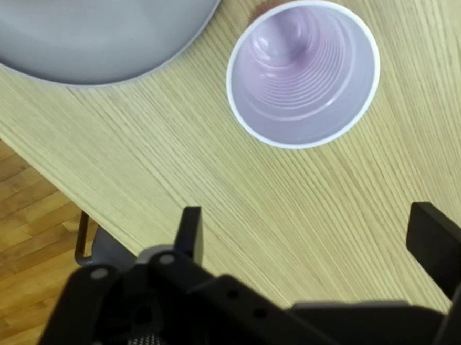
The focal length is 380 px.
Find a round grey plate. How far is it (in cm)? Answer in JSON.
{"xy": [76, 38], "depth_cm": 32.3}
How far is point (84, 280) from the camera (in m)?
0.104
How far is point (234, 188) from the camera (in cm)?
42.2
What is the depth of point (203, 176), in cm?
41.3
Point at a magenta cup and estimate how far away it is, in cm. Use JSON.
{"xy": [303, 66], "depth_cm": 32.5}
